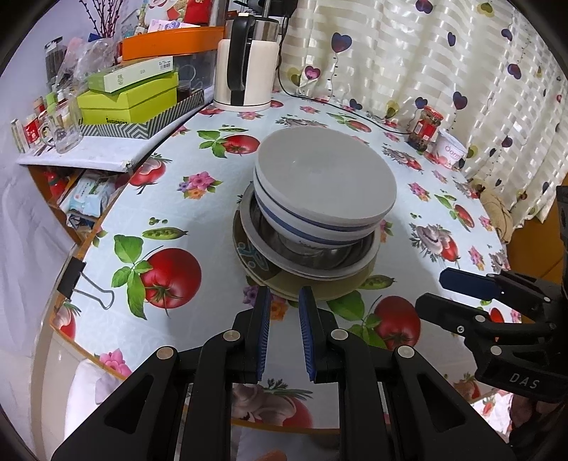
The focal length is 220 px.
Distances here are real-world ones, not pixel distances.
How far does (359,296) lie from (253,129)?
34.9cm

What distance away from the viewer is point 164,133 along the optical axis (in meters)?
0.360

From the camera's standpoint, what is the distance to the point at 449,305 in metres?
0.102

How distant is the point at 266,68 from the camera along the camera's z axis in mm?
372

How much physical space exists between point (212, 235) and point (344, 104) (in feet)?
2.042

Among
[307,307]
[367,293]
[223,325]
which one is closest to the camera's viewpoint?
[307,307]

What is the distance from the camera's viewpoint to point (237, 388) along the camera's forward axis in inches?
5.77

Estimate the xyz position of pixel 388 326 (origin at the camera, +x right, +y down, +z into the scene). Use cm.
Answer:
(11.2, 9.3, 19.9)

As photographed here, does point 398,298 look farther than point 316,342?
Yes

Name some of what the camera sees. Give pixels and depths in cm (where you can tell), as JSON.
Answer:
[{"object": "steel bowl", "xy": [331, 260], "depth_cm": 17.3}, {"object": "white kettle", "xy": [245, 71]}, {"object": "binder clip", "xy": [78, 283]}]

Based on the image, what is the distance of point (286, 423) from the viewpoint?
13.2 cm

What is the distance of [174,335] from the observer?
0.163 m

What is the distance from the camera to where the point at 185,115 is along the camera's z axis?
41.4 centimetres

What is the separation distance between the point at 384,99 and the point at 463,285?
652 mm

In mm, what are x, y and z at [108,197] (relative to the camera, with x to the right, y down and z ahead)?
(-546, -128, 514)

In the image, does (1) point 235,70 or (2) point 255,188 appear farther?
(1) point 235,70

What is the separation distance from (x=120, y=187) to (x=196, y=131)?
38.7 cm

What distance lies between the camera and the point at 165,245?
8.41 inches
